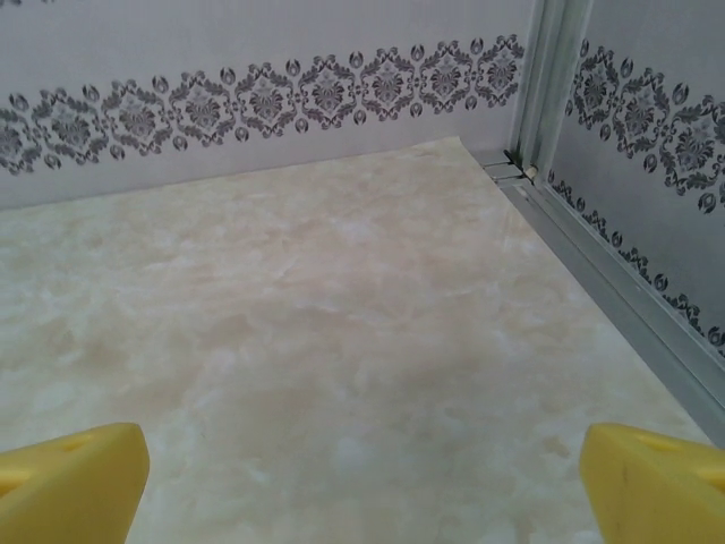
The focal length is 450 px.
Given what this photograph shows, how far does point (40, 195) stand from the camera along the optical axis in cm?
42.6

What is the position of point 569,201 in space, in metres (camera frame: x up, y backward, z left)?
(0.075, -0.440, -0.205)

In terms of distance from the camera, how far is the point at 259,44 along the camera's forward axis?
0.384 meters

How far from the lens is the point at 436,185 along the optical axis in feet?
1.380

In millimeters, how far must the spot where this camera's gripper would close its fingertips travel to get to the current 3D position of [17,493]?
59

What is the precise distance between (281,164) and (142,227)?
0.148m

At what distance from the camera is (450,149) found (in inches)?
18.43

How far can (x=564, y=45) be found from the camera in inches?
16.07

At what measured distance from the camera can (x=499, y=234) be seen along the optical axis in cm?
36.7

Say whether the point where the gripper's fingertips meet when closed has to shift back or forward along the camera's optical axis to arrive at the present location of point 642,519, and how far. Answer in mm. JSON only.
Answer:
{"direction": "back", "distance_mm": 19}

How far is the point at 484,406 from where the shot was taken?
0.256 meters

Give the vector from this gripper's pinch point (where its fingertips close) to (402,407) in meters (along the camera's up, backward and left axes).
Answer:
(-0.040, -0.163, -0.022)

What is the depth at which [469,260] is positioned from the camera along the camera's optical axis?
13.58 inches

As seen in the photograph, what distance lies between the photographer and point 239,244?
1.203ft

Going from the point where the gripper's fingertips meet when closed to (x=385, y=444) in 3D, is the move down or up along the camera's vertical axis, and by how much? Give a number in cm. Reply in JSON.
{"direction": "down", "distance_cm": 5.6}

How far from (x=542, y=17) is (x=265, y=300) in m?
0.359

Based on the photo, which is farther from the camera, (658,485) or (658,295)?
(658,295)

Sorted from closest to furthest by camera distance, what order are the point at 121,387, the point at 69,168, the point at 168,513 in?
the point at 168,513 < the point at 121,387 < the point at 69,168

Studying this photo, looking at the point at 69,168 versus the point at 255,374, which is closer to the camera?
the point at 255,374

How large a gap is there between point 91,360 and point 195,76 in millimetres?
255

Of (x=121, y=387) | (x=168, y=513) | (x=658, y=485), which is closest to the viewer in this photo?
(x=658, y=485)

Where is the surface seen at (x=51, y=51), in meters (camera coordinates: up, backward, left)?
(0.183, -0.358, 0.253)

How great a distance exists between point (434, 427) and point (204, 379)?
0.462 ft

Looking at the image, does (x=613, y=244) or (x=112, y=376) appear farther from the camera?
(x=613, y=244)

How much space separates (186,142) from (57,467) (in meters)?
0.406

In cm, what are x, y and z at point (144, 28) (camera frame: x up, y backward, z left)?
(20.3, -36.1, 17.9)

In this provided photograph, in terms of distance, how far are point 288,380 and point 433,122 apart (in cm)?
31.5
